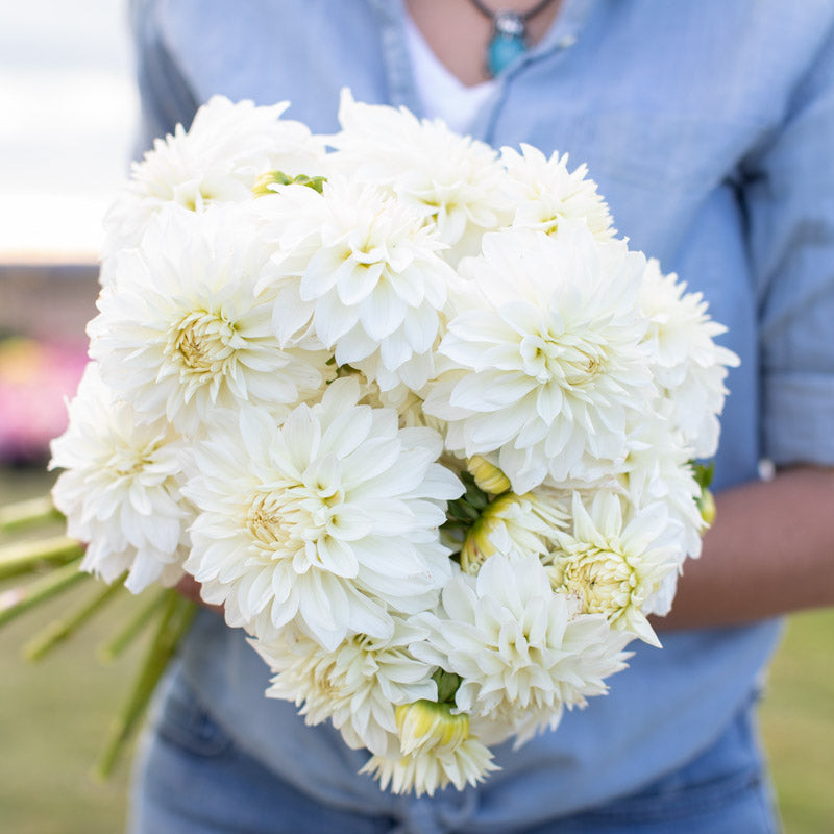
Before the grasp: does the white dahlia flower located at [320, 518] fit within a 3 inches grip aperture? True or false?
False

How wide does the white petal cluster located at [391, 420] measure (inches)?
12

